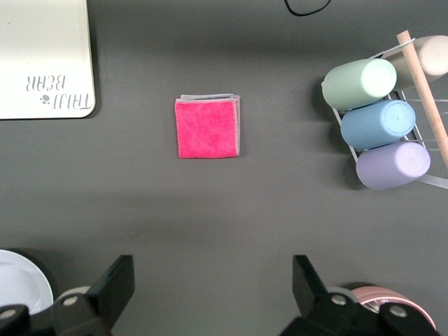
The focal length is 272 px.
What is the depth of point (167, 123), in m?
0.54
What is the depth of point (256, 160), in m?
0.55
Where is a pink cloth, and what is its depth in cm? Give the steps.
Position in the image: (206, 128)
Opposite edges: (206, 95), (208, 159)
Apparent size = √((208 − 206)² + (159 − 95)²) = 64 px
True size ≈ 12.2 cm
Depth = focal length × true size / apparent size = 272 × 12.2 / 64 = 51.8 cm
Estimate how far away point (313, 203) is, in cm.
55.8
